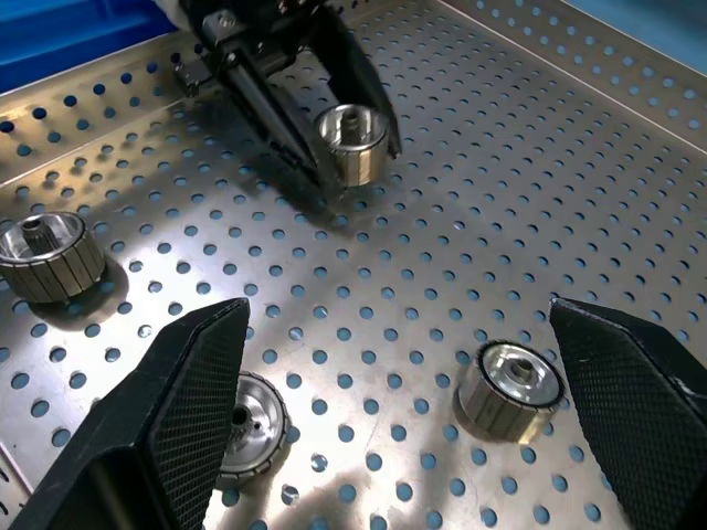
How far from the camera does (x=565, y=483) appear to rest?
0.565 ft

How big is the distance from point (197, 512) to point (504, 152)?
25.7 centimetres

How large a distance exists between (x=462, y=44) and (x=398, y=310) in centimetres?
23.6

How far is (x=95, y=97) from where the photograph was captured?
0.22 m

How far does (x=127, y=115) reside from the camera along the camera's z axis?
0.24m

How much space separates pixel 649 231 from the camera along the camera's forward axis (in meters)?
0.25

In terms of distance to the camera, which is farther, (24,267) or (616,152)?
(616,152)

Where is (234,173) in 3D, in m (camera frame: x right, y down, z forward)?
(-0.061, -0.049, 0.232)

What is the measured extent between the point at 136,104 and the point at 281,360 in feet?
0.55

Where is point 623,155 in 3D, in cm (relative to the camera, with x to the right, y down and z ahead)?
(17.9, -7.3, 28.1)

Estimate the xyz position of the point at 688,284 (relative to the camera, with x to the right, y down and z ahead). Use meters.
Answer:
(0.183, 0.010, 0.232)

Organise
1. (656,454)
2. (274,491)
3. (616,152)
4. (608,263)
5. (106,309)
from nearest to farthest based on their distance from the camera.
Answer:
(656,454) → (274,491) → (106,309) → (608,263) → (616,152)

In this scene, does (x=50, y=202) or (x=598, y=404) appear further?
(x=50, y=202)

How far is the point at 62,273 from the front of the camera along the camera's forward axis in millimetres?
167

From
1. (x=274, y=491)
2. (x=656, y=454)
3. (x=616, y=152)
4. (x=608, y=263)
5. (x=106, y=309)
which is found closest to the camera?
(x=656, y=454)

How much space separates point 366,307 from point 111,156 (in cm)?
15.7

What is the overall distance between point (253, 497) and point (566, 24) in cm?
35.7

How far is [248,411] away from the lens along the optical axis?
144 mm

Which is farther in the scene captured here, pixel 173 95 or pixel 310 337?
pixel 173 95

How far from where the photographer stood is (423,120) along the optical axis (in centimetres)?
27.4

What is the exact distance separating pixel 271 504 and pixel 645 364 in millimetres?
135

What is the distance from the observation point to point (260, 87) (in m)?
0.19

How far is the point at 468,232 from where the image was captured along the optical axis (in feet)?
0.76
